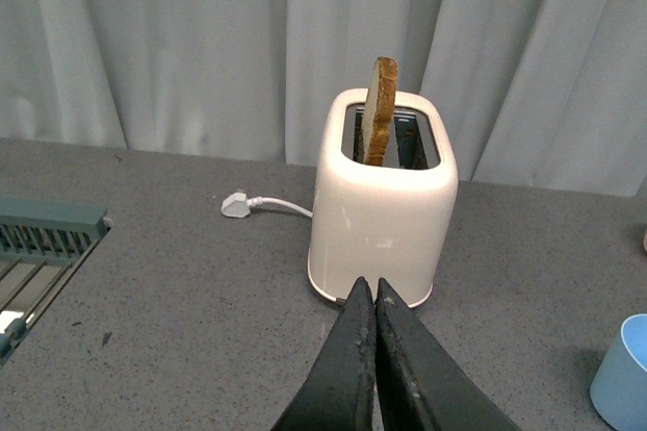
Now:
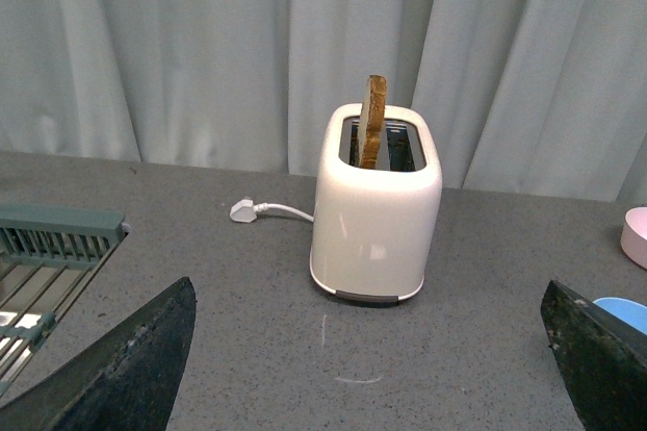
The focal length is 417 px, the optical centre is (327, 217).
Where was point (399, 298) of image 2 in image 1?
[407, 306]
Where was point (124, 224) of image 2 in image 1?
[106, 218]
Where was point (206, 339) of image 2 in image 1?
[192, 353]
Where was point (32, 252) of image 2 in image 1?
[7, 247]
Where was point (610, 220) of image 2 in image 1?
[630, 217]
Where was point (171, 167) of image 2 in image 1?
[158, 154]
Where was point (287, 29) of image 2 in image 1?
[285, 4]
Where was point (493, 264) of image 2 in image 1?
[507, 267]
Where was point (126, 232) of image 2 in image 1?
[108, 227]
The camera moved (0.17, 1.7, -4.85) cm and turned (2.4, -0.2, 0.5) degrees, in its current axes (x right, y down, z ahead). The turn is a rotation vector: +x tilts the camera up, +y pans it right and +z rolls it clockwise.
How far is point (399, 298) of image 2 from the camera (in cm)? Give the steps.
In image 1: (407, 306)
Lens distortion: small
Without the rotation = (407, 306) rotated by (-2.4, 0.2, -0.5) degrees = (410, 324)
Shift in y = 324 - 298 = 26 px
Pixels from centre = 324 - 217 = 107 px
Depth = (focal length * move down - pixels from centre * move ahead) / shift = (417 * 1.7 - 107 * (-4.85)) / 26 = (708.9 - (-518.95)) / 26 = 1227.85 / 26 = 47.2 cm
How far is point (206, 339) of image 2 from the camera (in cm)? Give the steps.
In image 1: (192, 353)
Lens distortion: small
Without the rotation = (192, 353) rotated by (-2.4, 0.2, -0.5) degrees = (193, 374)
Shift in y = 374 - 339 = 35 px
Pixels from centre = 374 - 217 = 157 px
Depth = (focal length * move down - pixels from centre * move ahead) / shift = (417 * 1.7 - 157 * (-4.85)) / 35 = (708.9 - (-761.45)) / 35 = 1470.35 / 35 = 42.0 cm
